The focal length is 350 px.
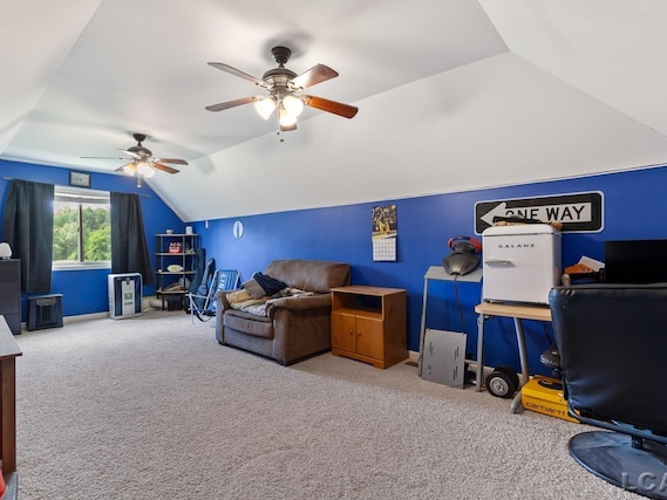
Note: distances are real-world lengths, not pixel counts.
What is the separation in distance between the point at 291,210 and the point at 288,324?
2.09 metres

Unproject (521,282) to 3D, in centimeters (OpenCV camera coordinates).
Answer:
(141, 25, 261)

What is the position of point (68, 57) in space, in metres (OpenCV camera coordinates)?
(-1.88, -1.36, 2.42)

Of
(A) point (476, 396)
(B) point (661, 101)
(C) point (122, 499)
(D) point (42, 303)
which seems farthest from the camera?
(D) point (42, 303)

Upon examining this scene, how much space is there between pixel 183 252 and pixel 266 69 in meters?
4.93

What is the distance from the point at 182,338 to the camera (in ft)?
14.9

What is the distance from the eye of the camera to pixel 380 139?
342 centimetres

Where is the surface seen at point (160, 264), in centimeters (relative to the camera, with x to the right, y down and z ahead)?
(-337, 27, 665)

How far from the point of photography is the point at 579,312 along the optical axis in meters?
1.56

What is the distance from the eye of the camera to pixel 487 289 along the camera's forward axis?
9.07 ft

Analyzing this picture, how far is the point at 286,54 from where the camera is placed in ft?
7.78

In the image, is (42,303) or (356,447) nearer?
(356,447)

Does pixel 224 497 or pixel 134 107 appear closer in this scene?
pixel 224 497

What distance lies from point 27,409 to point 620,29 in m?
4.32

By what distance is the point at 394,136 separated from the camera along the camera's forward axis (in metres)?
3.31

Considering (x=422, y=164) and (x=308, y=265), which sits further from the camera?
(x=308, y=265)

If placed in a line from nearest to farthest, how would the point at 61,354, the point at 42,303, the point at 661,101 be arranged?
the point at 661,101 < the point at 61,354 < the point at 42,303

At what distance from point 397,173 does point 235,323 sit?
2.47 metres

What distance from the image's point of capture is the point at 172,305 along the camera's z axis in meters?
6.38

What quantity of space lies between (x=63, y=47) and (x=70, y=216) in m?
4.48

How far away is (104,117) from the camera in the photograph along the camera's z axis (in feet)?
11.6

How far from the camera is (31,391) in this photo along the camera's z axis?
2.87 meters

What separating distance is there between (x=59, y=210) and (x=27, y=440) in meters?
4.72
